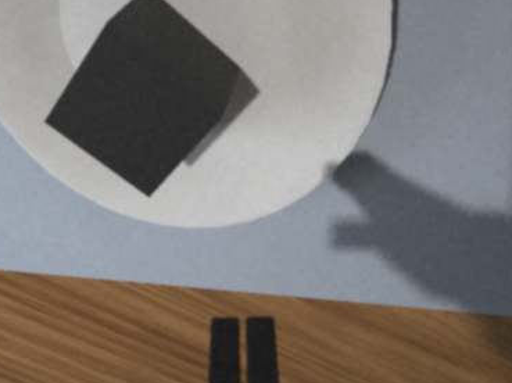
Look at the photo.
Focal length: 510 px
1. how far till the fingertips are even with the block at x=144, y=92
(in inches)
4.2 in
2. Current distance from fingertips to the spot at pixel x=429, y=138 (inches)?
6.9 in
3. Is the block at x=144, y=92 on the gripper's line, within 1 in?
no
